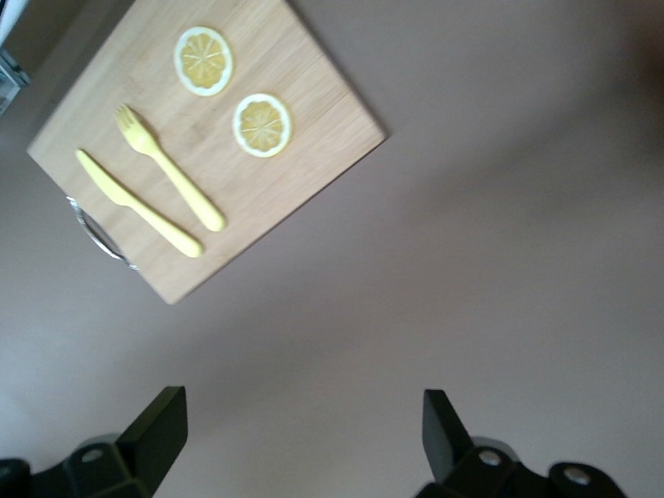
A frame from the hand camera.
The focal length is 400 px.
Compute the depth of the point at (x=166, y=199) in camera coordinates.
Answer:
43.9 centimetres, roughly.
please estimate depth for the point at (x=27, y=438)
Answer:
It's about 69.1 centimetres away.
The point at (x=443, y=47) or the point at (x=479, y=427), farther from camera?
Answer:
Looks like the point at (x=479, y=427).
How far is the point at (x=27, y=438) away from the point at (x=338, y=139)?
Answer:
Estimated: 75.5 centimetres.
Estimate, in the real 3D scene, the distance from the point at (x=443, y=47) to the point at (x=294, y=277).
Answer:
Close to 27.6 centimetres.
